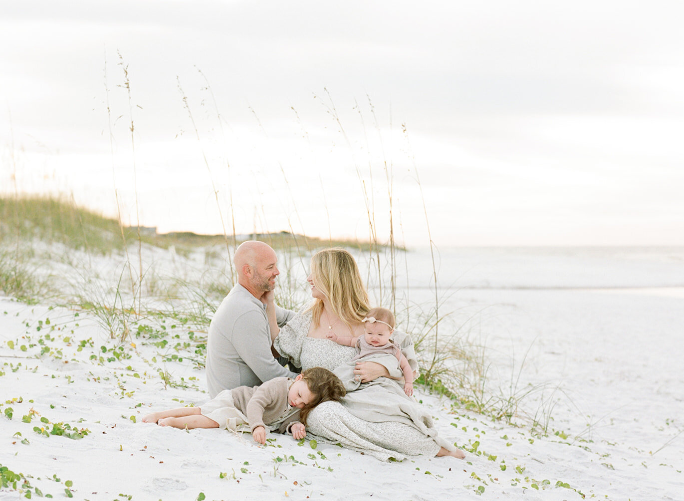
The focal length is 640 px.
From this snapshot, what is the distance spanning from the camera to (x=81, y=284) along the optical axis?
7098mm

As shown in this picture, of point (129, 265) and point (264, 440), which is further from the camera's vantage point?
point (129, 265)

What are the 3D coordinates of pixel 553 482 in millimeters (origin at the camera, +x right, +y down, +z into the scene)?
(1382, 1522, 4183)

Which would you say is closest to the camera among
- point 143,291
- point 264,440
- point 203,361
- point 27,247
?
point 264,440

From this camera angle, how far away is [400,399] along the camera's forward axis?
3.83 metres

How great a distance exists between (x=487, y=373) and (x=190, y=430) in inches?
164

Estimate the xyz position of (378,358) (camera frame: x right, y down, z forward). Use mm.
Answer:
(226, 671, 3949)

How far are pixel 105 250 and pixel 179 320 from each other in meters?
5.64

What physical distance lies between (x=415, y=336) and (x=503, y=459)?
180cm

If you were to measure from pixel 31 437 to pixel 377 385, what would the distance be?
1.94 meters

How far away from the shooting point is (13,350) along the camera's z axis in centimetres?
496

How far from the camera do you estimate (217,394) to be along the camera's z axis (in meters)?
4.03

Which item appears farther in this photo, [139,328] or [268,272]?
[139,328]

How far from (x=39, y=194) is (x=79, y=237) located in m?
1.01

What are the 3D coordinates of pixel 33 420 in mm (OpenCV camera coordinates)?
(-1729, 956, 3485)

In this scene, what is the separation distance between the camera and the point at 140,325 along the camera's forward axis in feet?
19.6

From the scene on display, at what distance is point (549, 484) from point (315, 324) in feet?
5.88

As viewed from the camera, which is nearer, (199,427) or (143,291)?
(199,427)

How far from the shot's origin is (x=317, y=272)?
13.1 ft

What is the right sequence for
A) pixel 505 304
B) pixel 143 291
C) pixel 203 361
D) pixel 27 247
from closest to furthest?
pixel 203 361 → pixel 143 291 → pixel 27 247 → pixel 505 304

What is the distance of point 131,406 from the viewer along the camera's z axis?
165 inches

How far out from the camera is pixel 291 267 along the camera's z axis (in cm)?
612

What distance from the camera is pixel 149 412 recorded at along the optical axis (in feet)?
13.2
